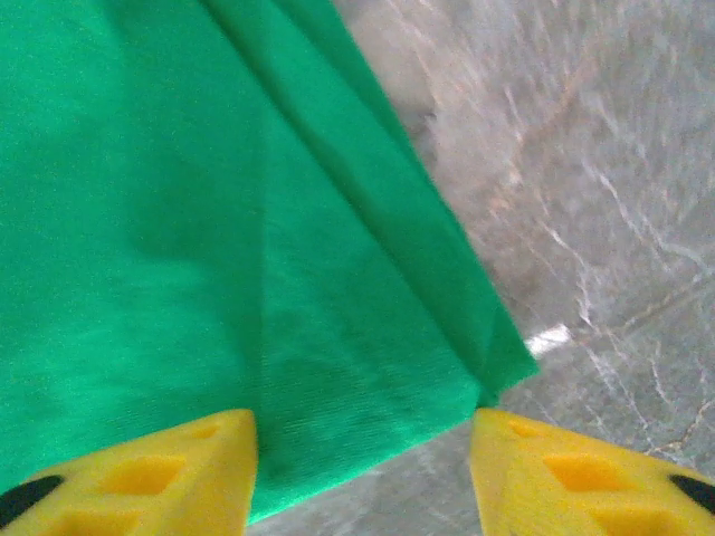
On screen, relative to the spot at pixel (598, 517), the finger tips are higher.
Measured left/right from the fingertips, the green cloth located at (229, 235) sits 0.03m left.
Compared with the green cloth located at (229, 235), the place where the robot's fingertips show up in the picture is lower.
